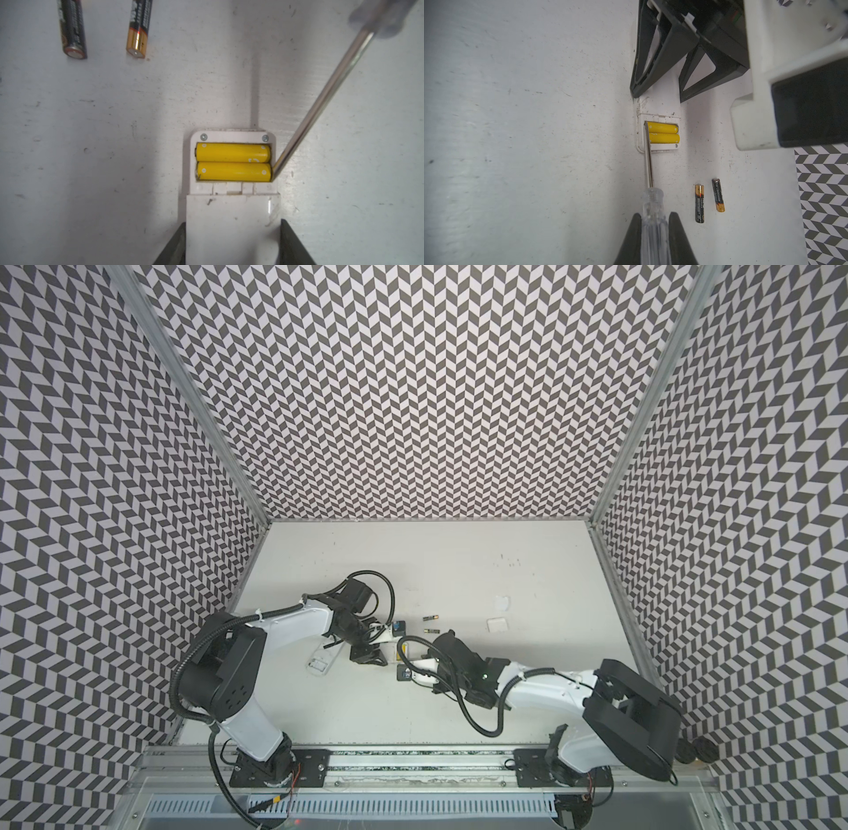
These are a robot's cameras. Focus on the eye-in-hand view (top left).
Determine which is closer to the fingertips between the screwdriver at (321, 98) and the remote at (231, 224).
the remote
